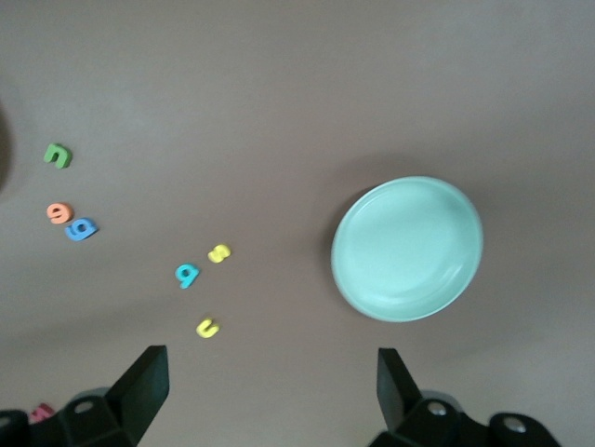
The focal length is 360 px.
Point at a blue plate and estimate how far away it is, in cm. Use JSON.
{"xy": [405, 255], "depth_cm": 49.2}
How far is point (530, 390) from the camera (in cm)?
57.1
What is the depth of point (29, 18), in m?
0.395
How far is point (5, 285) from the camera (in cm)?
47.4
